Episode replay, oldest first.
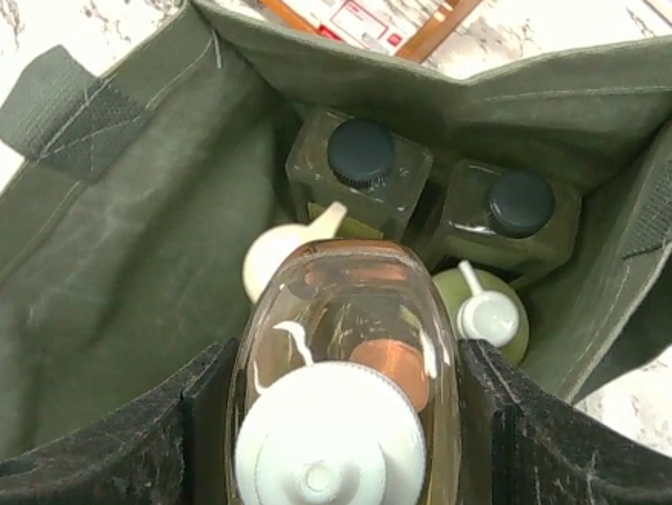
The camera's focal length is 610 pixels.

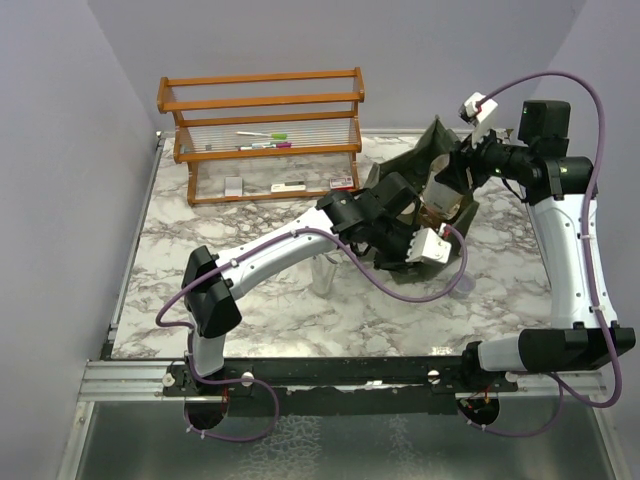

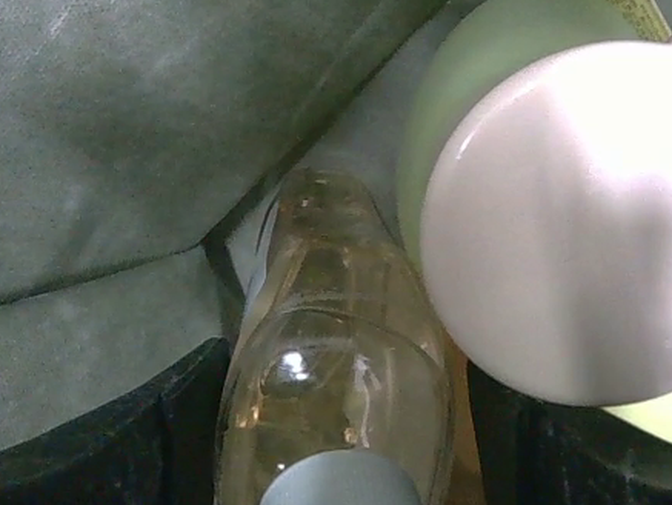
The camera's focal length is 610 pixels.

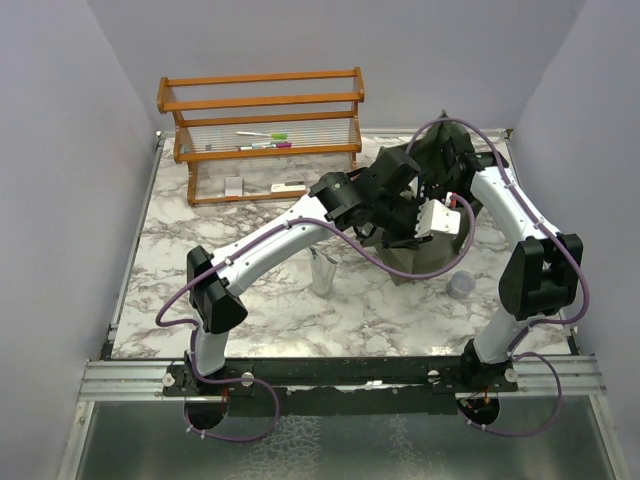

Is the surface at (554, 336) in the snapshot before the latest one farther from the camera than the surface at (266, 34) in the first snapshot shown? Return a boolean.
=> False
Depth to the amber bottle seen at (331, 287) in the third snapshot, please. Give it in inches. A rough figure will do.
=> About 5 inches
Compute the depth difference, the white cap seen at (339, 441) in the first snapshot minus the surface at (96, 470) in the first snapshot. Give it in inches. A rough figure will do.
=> About 1 inch
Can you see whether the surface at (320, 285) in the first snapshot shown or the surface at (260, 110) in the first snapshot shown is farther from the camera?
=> The surface at (260, 110) in the first snapshot shown
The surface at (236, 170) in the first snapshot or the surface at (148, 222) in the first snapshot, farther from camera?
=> The surface at (236, 170) in the first snapshot
